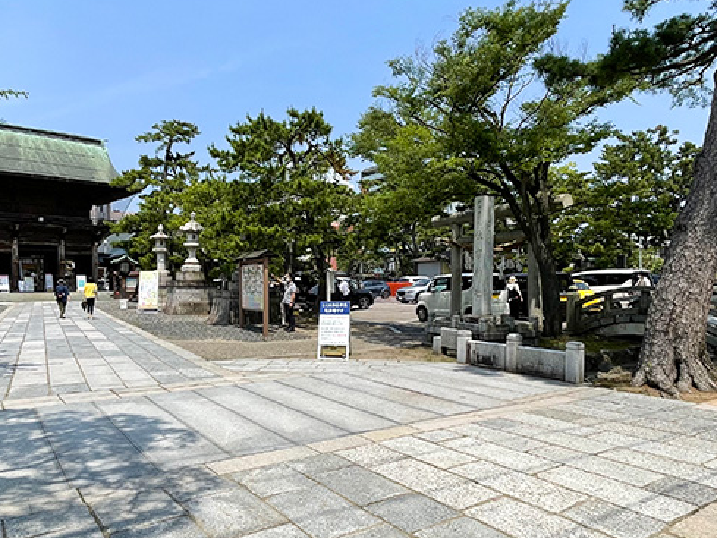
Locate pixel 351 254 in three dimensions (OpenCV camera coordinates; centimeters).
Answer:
(-35, -49, 1731)

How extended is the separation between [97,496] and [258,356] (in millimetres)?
6975

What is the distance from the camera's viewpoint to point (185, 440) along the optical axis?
15.9 feet

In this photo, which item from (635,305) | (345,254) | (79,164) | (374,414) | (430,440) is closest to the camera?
(430,440)

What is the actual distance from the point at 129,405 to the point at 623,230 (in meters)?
16.1

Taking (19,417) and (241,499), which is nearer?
(241,499)

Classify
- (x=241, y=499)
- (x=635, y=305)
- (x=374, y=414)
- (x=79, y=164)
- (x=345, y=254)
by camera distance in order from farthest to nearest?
(x=79, y=164)
(x=345, y=254)
(x=635, y=305)
(x=374, y=414)
(x=241, y=499)

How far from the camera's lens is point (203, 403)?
6322 mm

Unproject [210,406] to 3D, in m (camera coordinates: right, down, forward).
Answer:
(-1.86, 1.71, 6.18)

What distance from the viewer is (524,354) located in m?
9.15

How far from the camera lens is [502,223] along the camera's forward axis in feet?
50.0

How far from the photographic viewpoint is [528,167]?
37.8ft

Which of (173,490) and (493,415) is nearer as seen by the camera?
(173,490)

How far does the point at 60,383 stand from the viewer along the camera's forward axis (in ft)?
23.8

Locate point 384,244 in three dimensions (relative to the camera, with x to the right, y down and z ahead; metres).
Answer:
(0.75, -0.81, 17.03)

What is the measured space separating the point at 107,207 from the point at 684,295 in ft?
168

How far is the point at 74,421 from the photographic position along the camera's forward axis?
5.32 meters

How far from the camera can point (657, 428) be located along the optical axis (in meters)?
5.88

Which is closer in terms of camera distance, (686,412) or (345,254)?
(686,412)

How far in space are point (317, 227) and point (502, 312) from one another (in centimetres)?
584

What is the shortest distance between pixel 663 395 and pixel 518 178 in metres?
6.21

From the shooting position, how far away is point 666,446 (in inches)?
207

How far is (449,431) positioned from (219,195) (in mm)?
12888
